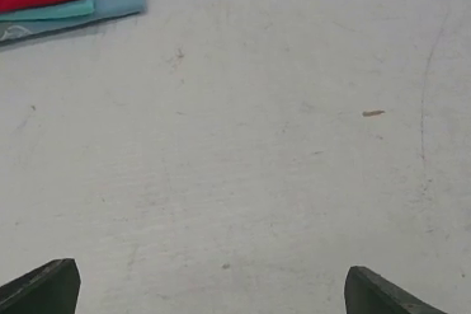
Query: fingertips to the light teal cloth at (80,8) under 0.5 metres? Format: JSON
Result: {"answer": true}
